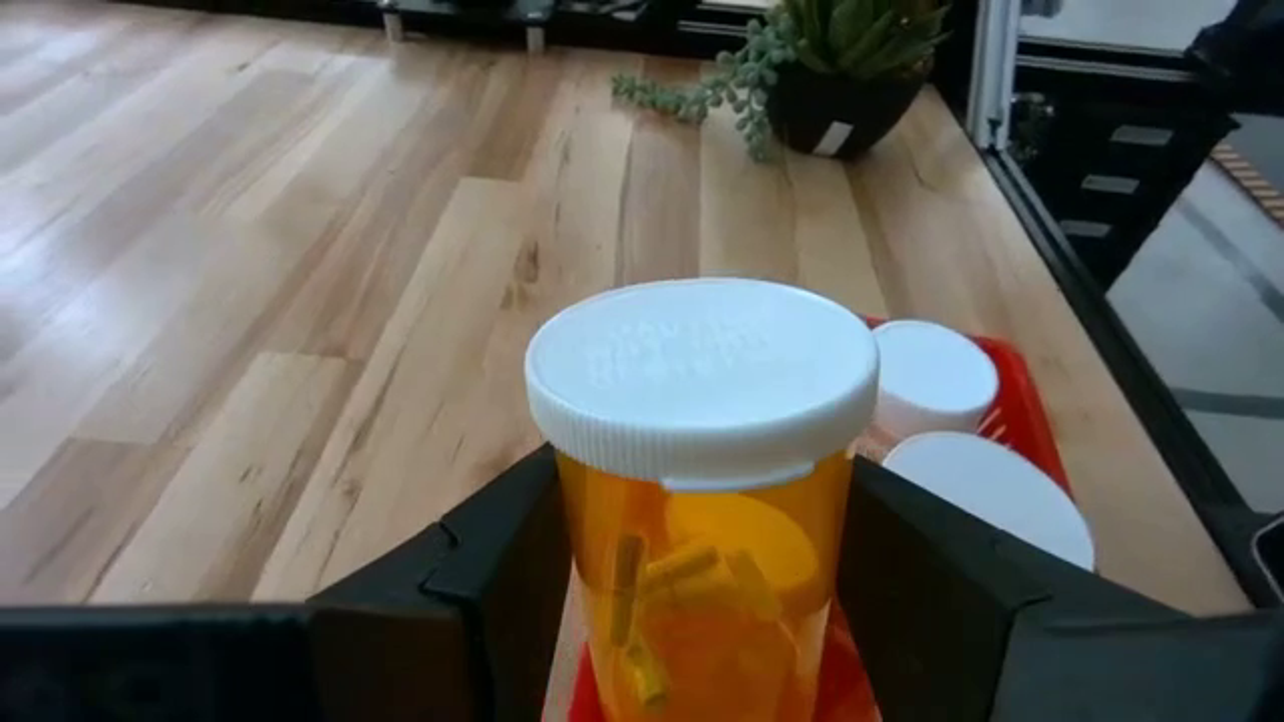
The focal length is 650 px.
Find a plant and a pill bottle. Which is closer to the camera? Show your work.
Plant: at (857, 39), depth ~ 34.0 cm
Pill bottle: at (703, 380), depth ~ 7.8 cm
Comparison: 7.8 < 34.0
Closer to the camera: pill bottle
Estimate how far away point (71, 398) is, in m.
0.236
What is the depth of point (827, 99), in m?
0.369
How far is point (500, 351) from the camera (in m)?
0.271
